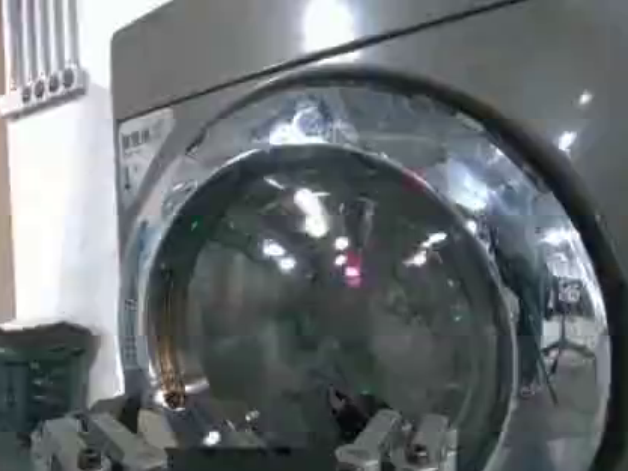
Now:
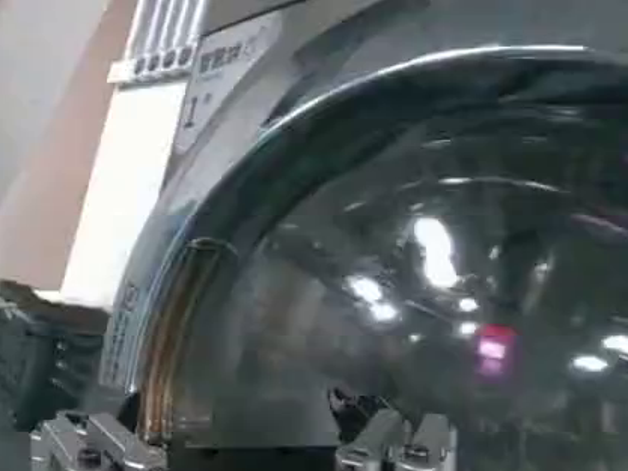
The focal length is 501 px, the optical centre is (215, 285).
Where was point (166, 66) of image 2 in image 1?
[52, 91]
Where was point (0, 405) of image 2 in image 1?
out of view
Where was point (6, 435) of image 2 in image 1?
[12, 457]
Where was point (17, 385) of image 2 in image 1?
[11, 410]
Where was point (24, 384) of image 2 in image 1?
[19, 406]
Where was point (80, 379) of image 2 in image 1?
[61, 389]
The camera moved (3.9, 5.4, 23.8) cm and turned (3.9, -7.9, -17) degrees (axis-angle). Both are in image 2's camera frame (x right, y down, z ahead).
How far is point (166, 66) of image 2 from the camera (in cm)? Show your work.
Same point in image 1: (52, 91)
Lens distortion: small
Corrected for the turn = (52, 91) rotated by (-3.9, 7.9, 17) degrees = (183, 106)
Shift in y = 106 − 66 = 40 px
Pixels from centre = 106 − 285 = -179 px
Depth = (focal length × move down − pixels from centre × move ahead) ÷ shift = (501 × 5.4 − (-179) × 23.8) ÷ 40 = (2705.4 − (-4260.2)) ÷ 40 = 6965.6 ÷ 40 = 174.1 cm
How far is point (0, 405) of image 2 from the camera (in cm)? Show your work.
Same point in image 1: out of view, so can't triangulate
Estimated depth ≈ 171.7 cm
